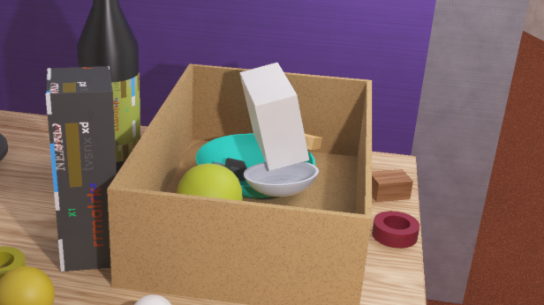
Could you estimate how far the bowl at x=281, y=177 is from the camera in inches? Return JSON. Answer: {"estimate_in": 36.7}
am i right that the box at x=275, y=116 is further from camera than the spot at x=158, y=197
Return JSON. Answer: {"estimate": true}
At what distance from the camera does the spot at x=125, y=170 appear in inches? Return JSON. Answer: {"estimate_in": 30.3}
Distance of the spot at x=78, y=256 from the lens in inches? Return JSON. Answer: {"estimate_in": 31.5}
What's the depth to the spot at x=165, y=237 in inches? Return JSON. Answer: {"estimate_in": 29.5}
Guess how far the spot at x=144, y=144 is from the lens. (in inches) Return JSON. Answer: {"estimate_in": 32.9}
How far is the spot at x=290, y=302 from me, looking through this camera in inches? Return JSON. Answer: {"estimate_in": 30.1}
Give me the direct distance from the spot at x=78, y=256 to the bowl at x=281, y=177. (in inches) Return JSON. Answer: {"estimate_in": 10.7}
